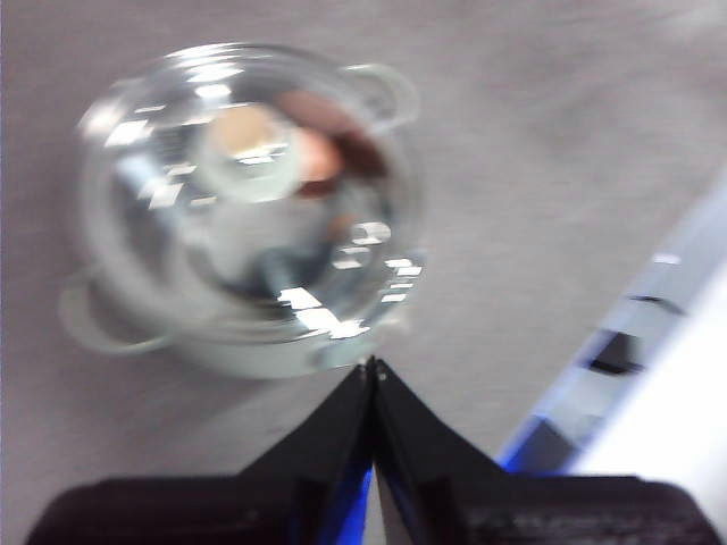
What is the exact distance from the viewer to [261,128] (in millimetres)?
320

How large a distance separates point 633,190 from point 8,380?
0.632 metres

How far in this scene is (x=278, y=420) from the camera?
444 mm

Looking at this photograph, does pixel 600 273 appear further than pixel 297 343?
Yes

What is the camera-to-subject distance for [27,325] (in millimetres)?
451

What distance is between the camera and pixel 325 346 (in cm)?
36.3

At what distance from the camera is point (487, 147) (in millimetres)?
568

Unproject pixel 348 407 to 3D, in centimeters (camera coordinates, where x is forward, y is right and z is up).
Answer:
(10.3, -0.5, -2.7)

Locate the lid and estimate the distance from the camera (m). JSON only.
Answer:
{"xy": [244, 193], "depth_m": 0.329}

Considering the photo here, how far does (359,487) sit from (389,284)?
10.02 inches

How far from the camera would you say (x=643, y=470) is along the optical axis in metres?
0.463

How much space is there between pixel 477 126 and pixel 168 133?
1.095ft

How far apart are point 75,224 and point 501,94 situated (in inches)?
18.45

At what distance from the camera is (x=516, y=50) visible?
2.037 feet

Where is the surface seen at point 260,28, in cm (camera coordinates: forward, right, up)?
(58.8, -12.6, 27.7)

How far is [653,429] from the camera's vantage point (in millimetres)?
481

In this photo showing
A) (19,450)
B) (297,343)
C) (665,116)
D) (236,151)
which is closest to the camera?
(236,151)

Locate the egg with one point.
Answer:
[324,153]

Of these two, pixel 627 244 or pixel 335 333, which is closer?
pixel 335 333
